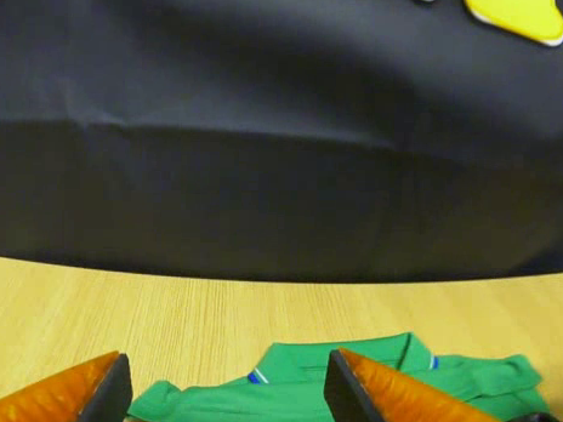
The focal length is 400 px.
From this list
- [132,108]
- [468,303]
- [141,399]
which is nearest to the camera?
[141,399]

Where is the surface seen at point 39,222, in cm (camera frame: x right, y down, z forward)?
(-24.8, 1.4, 34.4)

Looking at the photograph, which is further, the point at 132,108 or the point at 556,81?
the point at 556,81

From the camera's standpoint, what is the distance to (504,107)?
0.343m

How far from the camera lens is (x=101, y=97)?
0.959 ft

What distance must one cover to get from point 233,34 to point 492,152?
29.2cm

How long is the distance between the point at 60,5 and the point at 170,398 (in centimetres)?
37.4

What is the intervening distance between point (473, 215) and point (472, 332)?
0.150 metres

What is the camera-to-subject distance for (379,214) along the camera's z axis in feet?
1.292

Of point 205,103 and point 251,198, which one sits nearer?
point 205,103

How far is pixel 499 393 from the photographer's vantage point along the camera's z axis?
0.917 ft

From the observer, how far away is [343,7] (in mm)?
284

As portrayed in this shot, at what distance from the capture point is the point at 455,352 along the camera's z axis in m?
0.337

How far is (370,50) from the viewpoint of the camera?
11.93 inches

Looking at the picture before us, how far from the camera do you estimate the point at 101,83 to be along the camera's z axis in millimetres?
286

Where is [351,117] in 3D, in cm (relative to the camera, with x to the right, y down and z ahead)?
(6.3, -9.4, 33.2)

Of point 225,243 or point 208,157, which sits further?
point 225,243

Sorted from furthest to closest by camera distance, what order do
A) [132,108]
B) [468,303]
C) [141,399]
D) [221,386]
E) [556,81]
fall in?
[468,303]
[556,81]
[132,108]
[221,386]
[141,399]

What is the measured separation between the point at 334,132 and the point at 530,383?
34.1 centimetres

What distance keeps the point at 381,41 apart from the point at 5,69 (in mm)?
336

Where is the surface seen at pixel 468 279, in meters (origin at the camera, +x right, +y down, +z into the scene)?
(0.255, 0.104, 0.474)

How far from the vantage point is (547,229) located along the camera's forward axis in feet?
1.458

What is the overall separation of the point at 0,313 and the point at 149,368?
15.9 cm
